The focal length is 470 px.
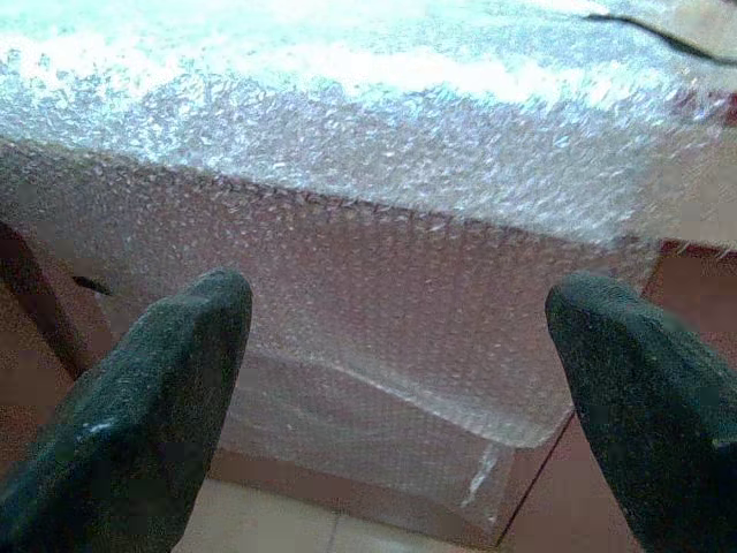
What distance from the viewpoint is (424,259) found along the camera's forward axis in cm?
27.0

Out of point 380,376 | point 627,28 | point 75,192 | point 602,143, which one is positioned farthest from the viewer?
point 380,376

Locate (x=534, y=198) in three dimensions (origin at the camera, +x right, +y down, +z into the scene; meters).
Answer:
(0.079, -0.033, 0.222)

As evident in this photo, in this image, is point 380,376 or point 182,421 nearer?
point 182,421

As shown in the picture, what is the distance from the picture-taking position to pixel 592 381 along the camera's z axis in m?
0.08

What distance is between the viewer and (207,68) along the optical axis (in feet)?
0.76

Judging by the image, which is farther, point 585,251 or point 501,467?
point 501,467

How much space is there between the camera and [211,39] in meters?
0.24

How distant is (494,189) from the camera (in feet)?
0.74

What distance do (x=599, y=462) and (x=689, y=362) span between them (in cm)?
2.9

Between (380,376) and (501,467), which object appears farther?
(501,467)

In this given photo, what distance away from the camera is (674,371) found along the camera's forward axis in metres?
0.06

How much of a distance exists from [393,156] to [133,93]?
0.476 ft

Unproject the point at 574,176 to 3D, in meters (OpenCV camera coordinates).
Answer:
(0.094, -0.042, 0.213)

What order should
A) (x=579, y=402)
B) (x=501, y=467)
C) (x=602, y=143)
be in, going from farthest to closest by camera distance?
1. (x=501, y=467)
2. (x=602, y=143)
3. (x=579, y=402)

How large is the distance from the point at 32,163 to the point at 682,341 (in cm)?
35.9

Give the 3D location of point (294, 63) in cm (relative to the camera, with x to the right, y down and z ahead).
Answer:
(-3.8, -10.0, 22.4)

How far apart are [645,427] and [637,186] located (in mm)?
177

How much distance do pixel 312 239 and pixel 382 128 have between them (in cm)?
9.0

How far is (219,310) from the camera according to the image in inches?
3.24

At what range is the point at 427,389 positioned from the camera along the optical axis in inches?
14.74

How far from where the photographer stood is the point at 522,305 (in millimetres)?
272

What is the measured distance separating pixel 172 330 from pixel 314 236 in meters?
0.21
